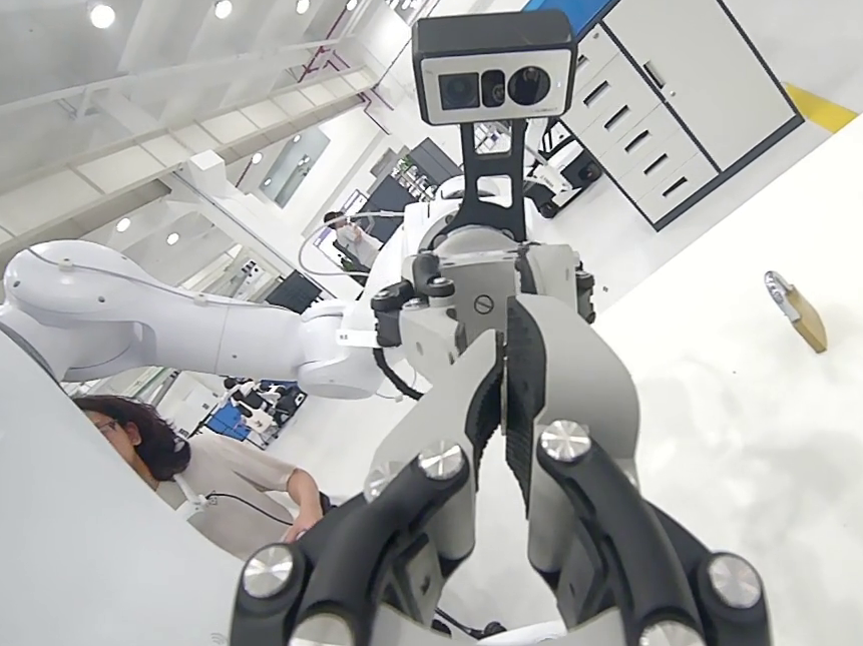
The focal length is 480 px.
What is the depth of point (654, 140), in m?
2.137
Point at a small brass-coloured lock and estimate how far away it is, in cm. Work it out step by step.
Location: (800, 311)
Edges: (767, 271), (827, 347)
Apparent size = sqrt((827 - 767)**2 + (347 - 271)**2) = 97 px
Real size ~ 6.8 cm
Depth = focal length * real size / apparent size = 480 * 6.8 / 97 = 33.6 cm
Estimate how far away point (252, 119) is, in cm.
562.0
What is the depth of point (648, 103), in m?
2.049
